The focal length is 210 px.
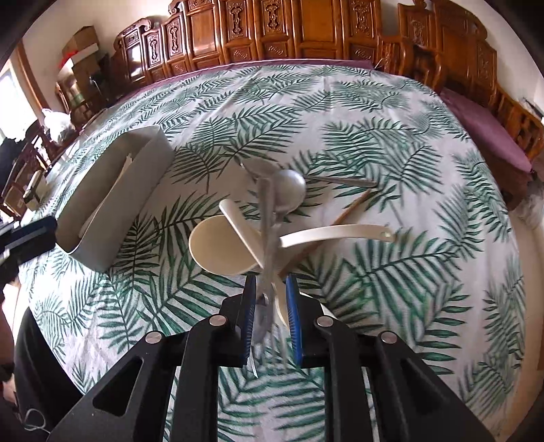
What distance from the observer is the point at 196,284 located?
0.170 m

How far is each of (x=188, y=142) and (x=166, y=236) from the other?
0.170 m

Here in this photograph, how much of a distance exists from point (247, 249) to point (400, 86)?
0.533 metres

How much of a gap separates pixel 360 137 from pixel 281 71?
0.348 meters

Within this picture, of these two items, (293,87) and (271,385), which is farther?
(293,87)

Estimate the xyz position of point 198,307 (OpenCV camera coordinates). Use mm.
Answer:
(-60, 65, 159)

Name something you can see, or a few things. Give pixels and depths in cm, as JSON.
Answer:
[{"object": "metal spoon", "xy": [289, 194], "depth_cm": 20.1}, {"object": "cream ladle", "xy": [221, 245], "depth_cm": 16.2}]

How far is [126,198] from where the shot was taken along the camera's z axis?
0.654ft

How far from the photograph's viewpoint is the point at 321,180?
0.695ft

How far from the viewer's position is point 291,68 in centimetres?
43.6

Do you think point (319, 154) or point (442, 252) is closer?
point (442, 252)

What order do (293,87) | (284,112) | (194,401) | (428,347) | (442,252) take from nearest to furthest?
1. (194,401)
2. (428,347)
3. (442,252)
4. (284,112)
5. (293,87)

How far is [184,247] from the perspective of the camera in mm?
191

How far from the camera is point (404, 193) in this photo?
0.624 feet

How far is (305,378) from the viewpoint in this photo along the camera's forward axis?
0.120 metres

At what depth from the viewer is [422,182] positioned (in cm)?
19.5

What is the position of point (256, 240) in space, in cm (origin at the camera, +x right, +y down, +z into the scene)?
(-1.1, 0.9, 16.3)

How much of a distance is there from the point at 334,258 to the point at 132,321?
19.6 cm
